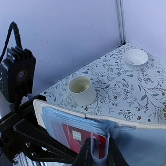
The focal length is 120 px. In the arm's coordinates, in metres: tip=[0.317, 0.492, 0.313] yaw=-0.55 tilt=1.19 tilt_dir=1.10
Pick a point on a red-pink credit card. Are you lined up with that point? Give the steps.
Red-pink credit card: at (73, 134)
Where the gripper would land if it went straight down: (98, 142)
Error right in the image ≈ -0.021 m
Error up in the image ≈ 0.006 m
Image right, in the arm's axes = (cos(yaw), sin(yaw)) = (cos(-0.55), sin(-0.55)) = (0.853, -0.523)
Image up, in the arm's axes = (-sin(yaw), cos(yaw)) = (0.523, 0.853)
Move = error right × image right + error up × image up = -0.021 × (0.853, -0.523) + 0.006 × (0.523, 0.853) = (-0.015, 0.016) m
Goal = tip + move = (0.317, 0.492) + (-0.015, 0.016) = (0.302, 0.508) m
Distance to move = √((-0.015)² + 0.016²) = 0.022 m
Lined up (within 0.02 m)? 0.022 ≥ 0.02, so no
